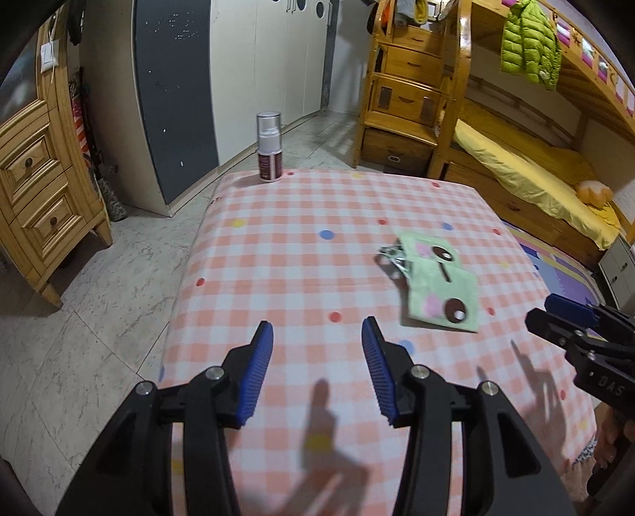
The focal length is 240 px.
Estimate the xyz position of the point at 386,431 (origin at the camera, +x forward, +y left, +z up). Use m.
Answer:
(0.132, -0.046, -0.109)

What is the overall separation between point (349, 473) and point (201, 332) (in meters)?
0.15

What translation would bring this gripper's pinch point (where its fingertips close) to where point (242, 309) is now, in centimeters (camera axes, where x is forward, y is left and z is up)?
(5.9, 6.0, 0.2)

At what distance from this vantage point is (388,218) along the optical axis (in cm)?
28.4

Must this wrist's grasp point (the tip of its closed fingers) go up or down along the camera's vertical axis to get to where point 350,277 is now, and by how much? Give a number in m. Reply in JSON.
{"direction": "up", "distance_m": 0.026}

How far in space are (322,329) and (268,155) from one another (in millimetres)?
235

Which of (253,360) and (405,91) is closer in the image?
(253,360)

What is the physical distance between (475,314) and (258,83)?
1.50 m

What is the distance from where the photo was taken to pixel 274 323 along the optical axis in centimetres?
18.3

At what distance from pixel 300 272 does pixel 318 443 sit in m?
0.14

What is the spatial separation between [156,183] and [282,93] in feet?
3.67

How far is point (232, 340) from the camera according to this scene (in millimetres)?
171

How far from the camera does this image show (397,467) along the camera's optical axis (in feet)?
0.37

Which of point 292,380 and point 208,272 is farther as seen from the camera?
point 208,272

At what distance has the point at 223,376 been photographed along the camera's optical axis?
0.07 metres

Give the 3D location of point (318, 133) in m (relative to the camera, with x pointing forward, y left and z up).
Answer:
(1.702, -0.017, 1.047)

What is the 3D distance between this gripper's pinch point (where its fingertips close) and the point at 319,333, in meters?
0.05

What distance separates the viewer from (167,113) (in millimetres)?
661

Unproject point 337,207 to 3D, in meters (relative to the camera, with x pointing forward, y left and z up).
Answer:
(0.289, -0.026, 0.073)

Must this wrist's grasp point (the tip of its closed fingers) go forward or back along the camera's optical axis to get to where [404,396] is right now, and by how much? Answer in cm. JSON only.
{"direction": "back", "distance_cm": 6.2}

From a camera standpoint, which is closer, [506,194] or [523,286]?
[523,286]

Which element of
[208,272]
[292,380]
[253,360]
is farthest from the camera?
[208,272]

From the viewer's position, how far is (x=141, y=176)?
0.78 metres

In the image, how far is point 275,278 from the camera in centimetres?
21.3

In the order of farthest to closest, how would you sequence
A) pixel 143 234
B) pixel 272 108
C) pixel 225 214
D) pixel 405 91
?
1. pixel 272 108
2. pixel 405 91
3. pixel 143 234
4. pixel 225 214

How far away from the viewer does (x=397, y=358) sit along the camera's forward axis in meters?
0.09

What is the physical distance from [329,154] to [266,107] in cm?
51.6
